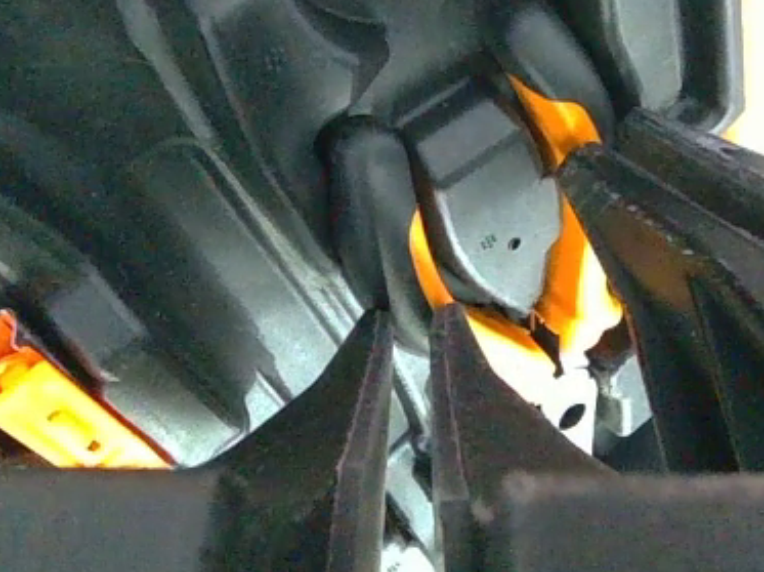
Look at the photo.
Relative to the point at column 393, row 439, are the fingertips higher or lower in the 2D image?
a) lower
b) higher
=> b)
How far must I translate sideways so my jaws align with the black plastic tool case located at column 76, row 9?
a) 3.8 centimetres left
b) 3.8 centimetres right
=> a)
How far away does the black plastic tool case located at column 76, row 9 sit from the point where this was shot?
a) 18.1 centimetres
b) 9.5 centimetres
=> b)
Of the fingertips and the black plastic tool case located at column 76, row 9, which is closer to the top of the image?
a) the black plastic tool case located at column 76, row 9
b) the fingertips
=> a)
